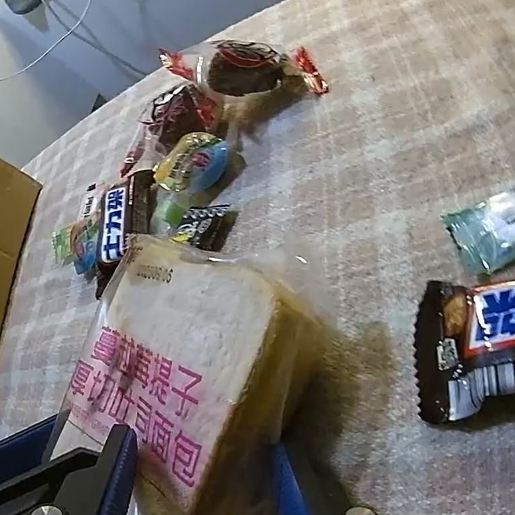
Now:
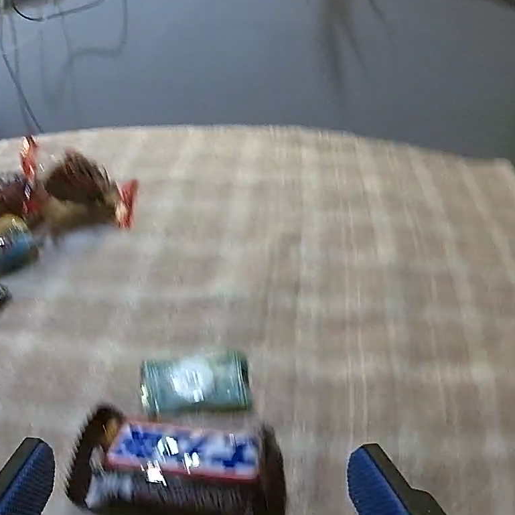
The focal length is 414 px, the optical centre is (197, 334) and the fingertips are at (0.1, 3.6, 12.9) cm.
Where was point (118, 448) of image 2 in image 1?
[479, 328]
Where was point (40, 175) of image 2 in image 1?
[200, 78]
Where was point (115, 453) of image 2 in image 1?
[478, 335]
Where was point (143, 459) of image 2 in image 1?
out of view
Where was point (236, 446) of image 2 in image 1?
out of view
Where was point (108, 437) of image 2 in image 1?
[453, 322]
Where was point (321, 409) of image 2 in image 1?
out of view
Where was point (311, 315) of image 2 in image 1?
out of view
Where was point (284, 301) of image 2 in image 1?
out of view
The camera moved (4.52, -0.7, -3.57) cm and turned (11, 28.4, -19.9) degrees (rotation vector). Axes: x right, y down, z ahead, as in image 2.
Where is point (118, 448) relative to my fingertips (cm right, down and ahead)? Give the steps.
Match in image 1: (479, 328)
Lens distortion: too large to triangulate
Depth ≈ 14.3 cm
Right of the camera ≈ -2.9 cm
Down from the camera ≈ 4.1 cm
Offset = (right, down, depth) - fingertips = (-2.9, 4.1, 14.3) - (0.1, 3.6, 12.9) = (-3.0, 0.5, 1.4) cm
Between the fingers? maybe
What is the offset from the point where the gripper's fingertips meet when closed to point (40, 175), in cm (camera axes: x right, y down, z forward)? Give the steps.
Match in image 1: (200, 78)
Lens distortion: too large to triangulate
Depth ≈ 22.6 cm
Right of the camera ≈ -9.6 cm
Down from the camera ≈ -9.7 cm
Offset = (right, down, depth) - fingertips = (-9.6, -9.7, 22.6) - (0.1, 3.6, 12.9) = (-9.7, -13.3, 9.7) cm
Between the fingers? no
